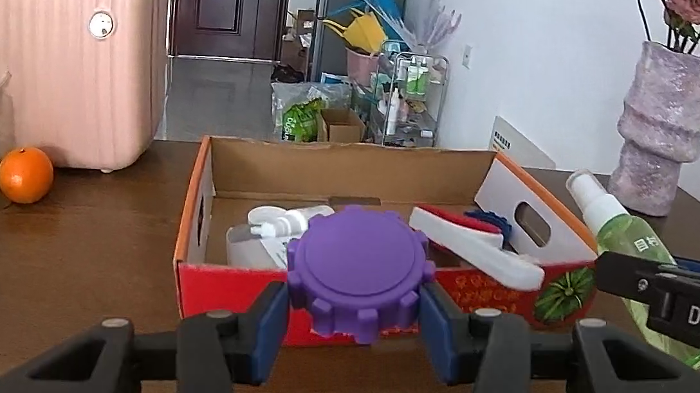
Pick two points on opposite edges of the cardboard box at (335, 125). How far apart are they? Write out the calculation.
True size: about 23.5 cm
Edges: (318, 125), (364, 125)
Apparent size = 364 - 318 = 46 px
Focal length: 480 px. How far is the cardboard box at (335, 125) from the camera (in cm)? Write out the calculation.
Distance from the camera = focal length * true size / apparent size = 480 * 23.5 / 46 = 245.2 cm
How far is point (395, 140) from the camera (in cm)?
218.2
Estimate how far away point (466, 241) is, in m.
0.336
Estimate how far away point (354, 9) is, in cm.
274.7
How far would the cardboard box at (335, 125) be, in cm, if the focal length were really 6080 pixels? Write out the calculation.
Distance from the camera = focal length * true size / apparent size = 6080 * 23.5 / 46 = 3106.1 cm
